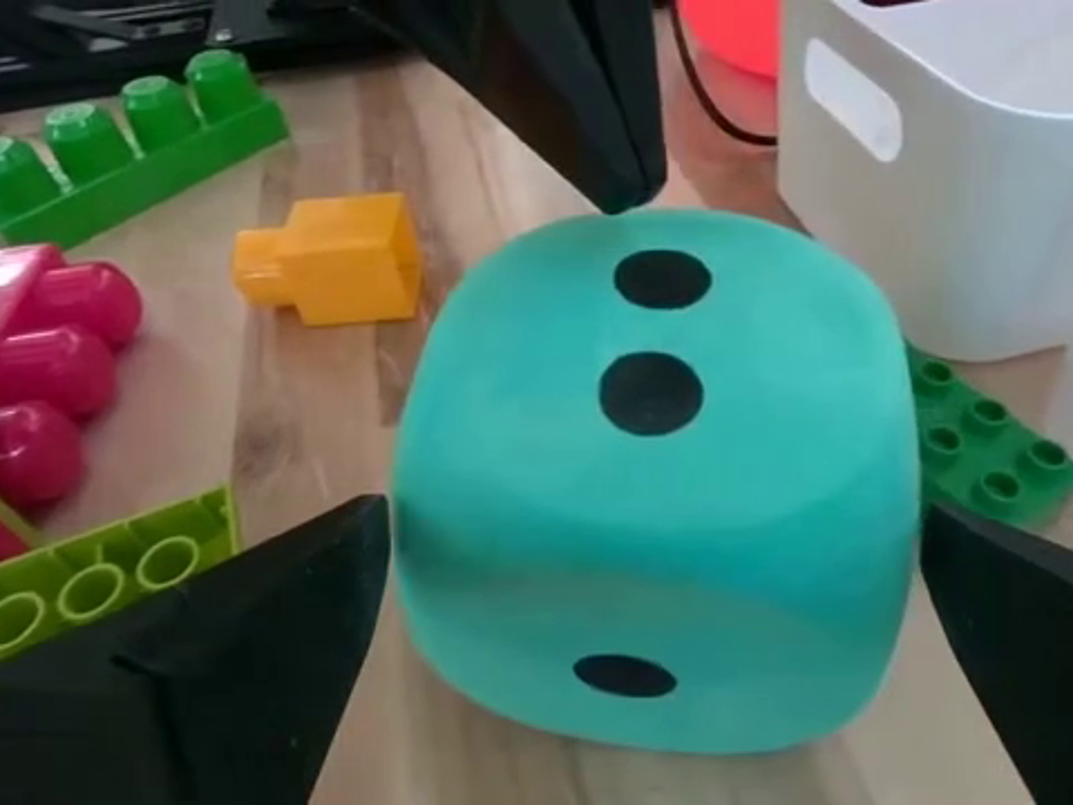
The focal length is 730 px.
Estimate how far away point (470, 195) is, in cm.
30.0
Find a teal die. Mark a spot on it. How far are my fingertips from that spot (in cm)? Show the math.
Where the fingertips would meet: at (662, 529), depth ≈ 10.9 cm
Teal die: at (658, 479), depth ≈ 10.0 cm
Forward = object depth - fingertip depth = 10.0 - 10.9 = -0.9 cm
Right of the fingertips ≈ -0.1 cm
Down from the fingertips ≈ -0.8 cm
Total distance = √(forward² + right² + down²) = √((-0.9)² + (-0.1)² + (-0.8)²) = 1.2 cm
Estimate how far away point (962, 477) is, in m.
0.167
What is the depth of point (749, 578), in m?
0.098
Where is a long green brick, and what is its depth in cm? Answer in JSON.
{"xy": [1000, 470], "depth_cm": 16.4}
